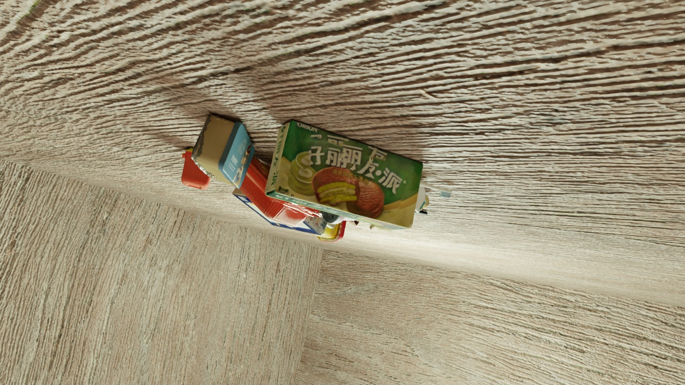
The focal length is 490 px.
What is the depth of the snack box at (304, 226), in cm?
124.4
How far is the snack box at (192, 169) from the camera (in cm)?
112.2
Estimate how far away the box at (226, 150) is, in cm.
84.6
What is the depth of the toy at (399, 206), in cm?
106.5
